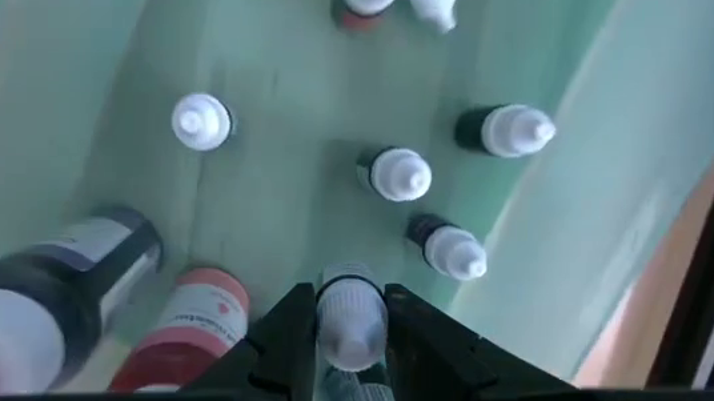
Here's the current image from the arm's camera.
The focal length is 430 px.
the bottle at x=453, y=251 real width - 0.8 inches.
